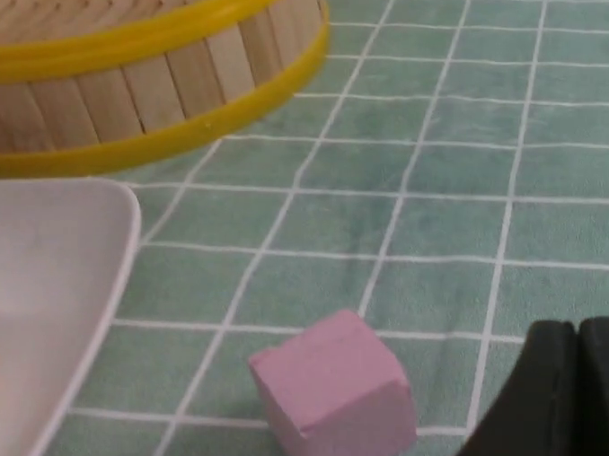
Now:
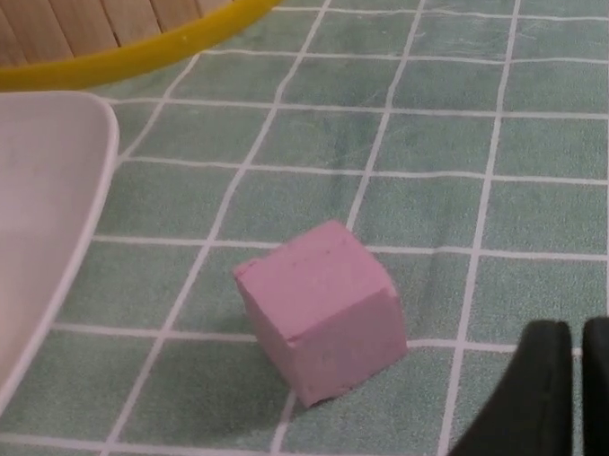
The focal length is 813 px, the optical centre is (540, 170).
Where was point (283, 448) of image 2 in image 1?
out of view
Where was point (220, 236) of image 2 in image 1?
[235, 321]
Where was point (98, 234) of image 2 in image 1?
[116, 319]
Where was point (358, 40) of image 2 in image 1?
[375, 126]
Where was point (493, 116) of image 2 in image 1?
[505, 200]
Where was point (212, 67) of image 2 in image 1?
[233, 152]
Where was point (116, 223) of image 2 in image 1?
[133, 307]
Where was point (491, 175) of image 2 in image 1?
[502, 260]
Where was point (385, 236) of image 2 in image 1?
[397, 321]
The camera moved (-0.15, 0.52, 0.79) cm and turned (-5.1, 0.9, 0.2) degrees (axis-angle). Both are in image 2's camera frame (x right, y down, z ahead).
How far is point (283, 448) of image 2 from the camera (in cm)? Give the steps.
In image 1: out of view, so can't triangulate
Depth: about 24.3 cm
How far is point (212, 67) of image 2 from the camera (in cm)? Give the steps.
In image 1: (233, 152)
Lens distortion: small
Without the rotation = (233, 152) rotated by (5.1, -0.9, -0.2) degrees = (216, 80)
Disparity in y = 80 - 67 = 13 px
Pixels from centre = 80 - 170 = -90 px
Depth = (focal length * move down - pixels from centre * move ahead) / disparity = (813 * 0.52 - (-90) * 0.79) / 13 = (422.76 - (-71.1)) / 13 = 493.86 / 13 = 38.0 cm
